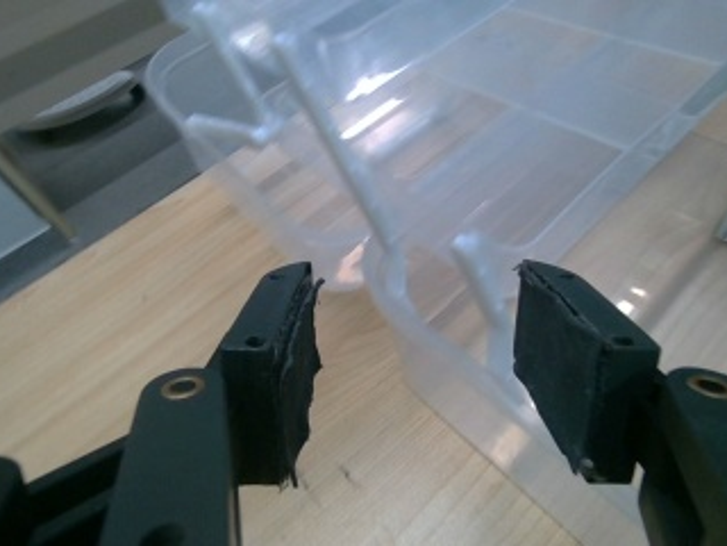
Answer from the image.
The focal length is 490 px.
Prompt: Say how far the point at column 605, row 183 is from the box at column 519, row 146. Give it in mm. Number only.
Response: 80

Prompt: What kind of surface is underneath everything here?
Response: It is a light-coloured tabletop with a wood grain.

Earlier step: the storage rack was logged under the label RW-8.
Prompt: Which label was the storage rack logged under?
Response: RW-8

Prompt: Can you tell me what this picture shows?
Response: Two black gripper fingers are open in front of clear plastic containers on a table.

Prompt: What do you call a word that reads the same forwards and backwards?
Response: A palindrome

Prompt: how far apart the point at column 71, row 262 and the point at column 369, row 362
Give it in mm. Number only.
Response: 276

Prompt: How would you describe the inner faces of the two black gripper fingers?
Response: Rough, with frayed edges

